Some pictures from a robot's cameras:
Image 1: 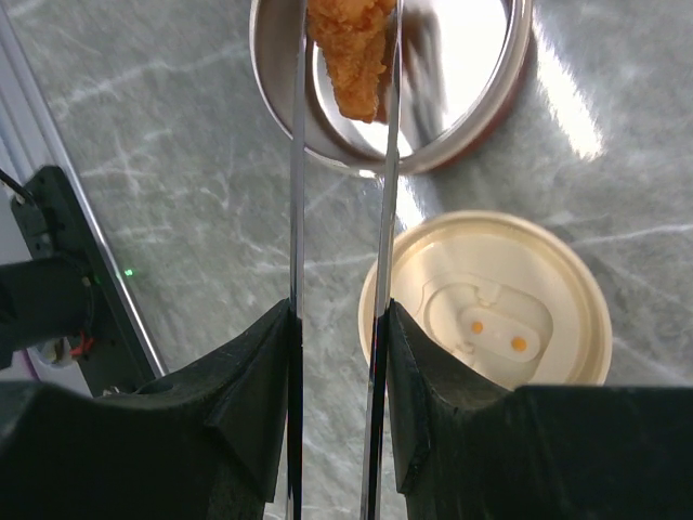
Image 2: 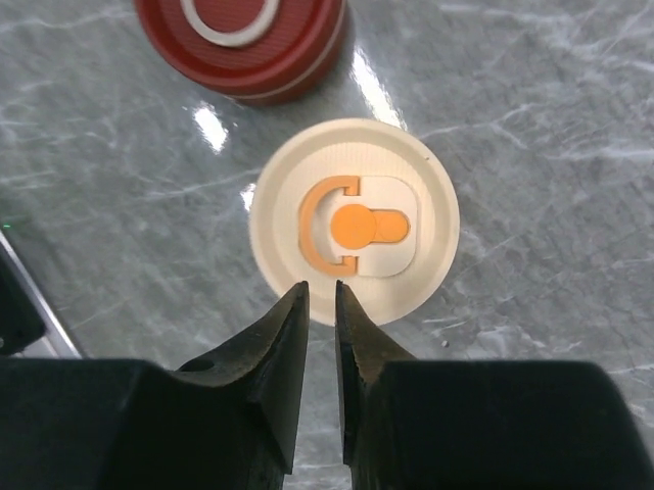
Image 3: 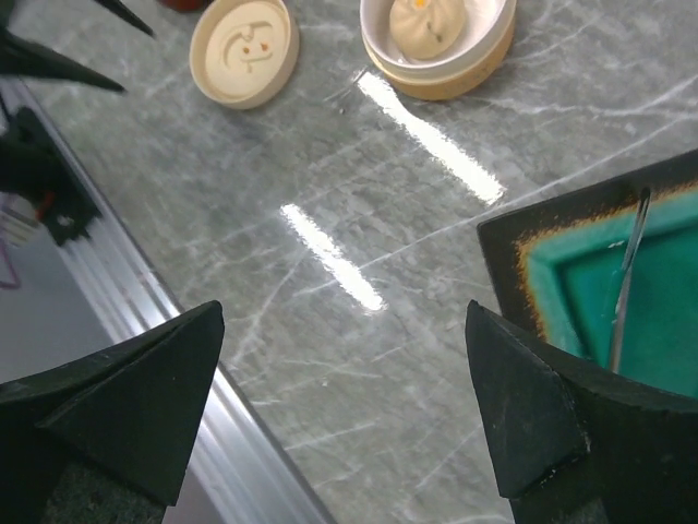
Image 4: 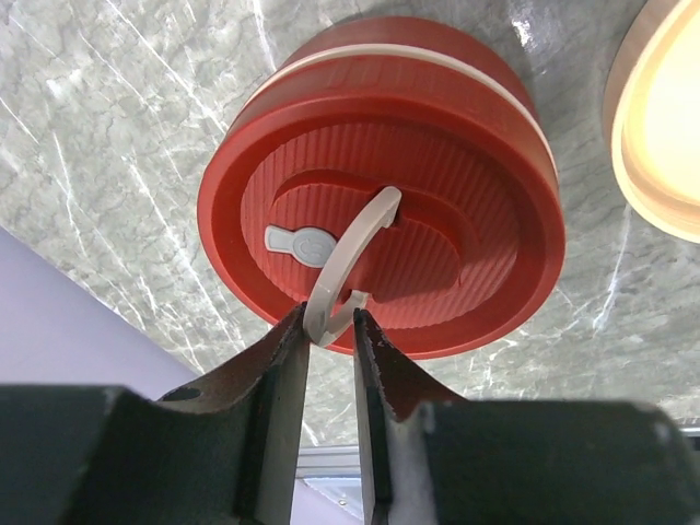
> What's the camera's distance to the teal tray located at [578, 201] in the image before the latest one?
297 millimetres.
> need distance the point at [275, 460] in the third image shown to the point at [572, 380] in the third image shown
Roughly 370 millimetres in a straight line.
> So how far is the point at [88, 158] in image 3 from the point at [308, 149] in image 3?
295 millimetres or so.
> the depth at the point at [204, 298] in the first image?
I'd estimate 297 millimetres.
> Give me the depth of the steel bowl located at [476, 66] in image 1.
About 188 millimetres from the camera.
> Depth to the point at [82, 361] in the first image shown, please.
Maybe 350 millimetres.
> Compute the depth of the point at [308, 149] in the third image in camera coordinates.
It's 401 millimetres away.
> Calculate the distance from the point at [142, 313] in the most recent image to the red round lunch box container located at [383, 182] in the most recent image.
261 millimetres
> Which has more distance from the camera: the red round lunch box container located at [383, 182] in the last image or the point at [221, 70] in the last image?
The point at [221, 70] in the last image is further away.
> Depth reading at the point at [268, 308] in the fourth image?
That's 168 millimetres.
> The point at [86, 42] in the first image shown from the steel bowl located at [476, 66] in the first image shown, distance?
Approximately 285 millimetres.
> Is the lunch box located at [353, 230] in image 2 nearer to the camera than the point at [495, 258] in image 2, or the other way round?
Should be the lunch box located at [353, 230] in image 2.
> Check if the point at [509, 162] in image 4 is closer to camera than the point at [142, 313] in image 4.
yes
